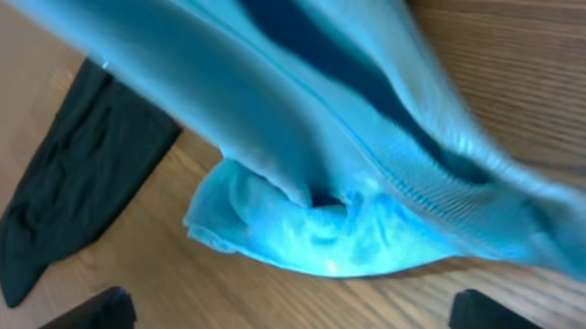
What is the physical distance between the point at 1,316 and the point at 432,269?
57.9cm

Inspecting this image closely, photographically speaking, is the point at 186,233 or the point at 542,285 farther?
the point at 186,233

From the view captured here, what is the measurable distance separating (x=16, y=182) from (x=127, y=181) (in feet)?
1.16

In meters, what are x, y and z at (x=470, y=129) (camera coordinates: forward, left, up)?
(0.250, -0.115, 0.023)

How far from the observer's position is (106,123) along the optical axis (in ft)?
1.67

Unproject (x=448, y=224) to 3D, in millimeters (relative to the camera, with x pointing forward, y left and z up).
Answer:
(228, -91, -36)

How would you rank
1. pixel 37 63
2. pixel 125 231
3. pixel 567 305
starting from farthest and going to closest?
pixel 37 63, pixel 125 231, pixel 567 305

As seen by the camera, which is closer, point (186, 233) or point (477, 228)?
point (477, 228)

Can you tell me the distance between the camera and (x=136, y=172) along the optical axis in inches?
17.35

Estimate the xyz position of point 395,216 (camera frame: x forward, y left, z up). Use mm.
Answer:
(247, -65, -33)

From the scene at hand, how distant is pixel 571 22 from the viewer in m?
0.24

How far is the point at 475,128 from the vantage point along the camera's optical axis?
0.825 feet

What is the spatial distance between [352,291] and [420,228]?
0.06m

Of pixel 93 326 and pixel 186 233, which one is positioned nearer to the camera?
pixel 93 326

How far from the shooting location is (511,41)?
0.26 m

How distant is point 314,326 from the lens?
10.48 inches

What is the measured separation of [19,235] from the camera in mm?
545

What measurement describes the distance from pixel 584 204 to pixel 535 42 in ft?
0.36

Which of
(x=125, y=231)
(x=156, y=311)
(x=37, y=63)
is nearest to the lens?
(x=156, y=311)

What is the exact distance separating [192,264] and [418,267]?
205 millimetres

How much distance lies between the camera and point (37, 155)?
23.65 inches

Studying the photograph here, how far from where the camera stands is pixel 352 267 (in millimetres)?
257

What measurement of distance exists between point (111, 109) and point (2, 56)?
34.8 centimetres
